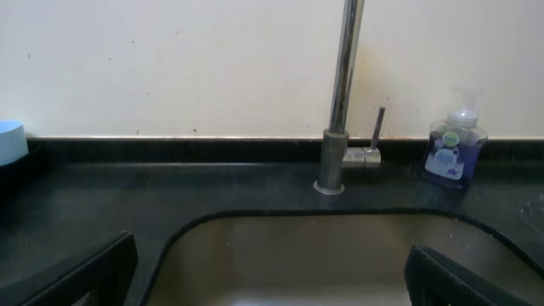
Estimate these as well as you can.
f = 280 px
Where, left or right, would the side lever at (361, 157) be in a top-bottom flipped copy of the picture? right
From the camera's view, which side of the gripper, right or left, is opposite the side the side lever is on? left
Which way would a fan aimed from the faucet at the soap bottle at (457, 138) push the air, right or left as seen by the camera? right
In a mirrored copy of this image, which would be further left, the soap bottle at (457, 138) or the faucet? the soap bottle
